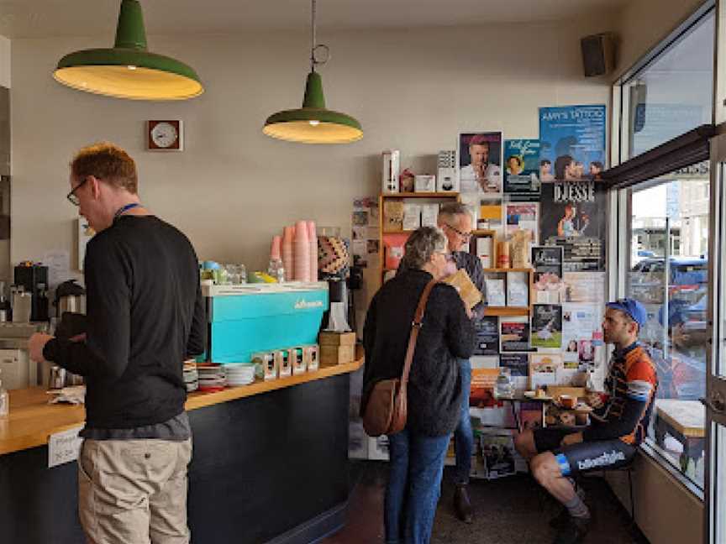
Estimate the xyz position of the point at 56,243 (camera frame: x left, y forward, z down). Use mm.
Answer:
(2554, 5785, -242)

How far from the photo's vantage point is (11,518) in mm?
2432

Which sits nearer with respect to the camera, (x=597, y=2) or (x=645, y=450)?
(x=645, y=450)

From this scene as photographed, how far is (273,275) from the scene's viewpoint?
4.28 m

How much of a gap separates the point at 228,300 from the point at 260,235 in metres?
2.16

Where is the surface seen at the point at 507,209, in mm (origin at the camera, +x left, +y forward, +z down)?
(-1091, 5250, -474)

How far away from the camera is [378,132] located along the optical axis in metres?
5.42

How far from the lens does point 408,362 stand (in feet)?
10.2

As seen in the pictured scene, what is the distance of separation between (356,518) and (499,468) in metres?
1.26

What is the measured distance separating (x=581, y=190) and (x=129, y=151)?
3.62 meters

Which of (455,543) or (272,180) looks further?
(272,180)

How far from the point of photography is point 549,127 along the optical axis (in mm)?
5211

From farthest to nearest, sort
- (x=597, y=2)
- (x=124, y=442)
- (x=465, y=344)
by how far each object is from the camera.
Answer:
(x=597, y=2), (x=465, y=344), (x=124, y=442)

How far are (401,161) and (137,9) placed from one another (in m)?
2.78

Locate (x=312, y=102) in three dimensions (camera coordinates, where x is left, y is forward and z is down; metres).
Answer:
(0.28, 3.88, -0.95)

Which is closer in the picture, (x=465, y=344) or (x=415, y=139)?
(x=465, y=344)

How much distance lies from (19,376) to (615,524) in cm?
358

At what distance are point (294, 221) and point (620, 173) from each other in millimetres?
2462

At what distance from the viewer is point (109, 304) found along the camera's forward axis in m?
2.04

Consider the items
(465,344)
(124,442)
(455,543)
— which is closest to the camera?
(124,442)

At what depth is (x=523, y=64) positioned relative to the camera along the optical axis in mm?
5234

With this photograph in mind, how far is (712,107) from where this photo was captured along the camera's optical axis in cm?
313

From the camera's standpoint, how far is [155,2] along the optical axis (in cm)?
488
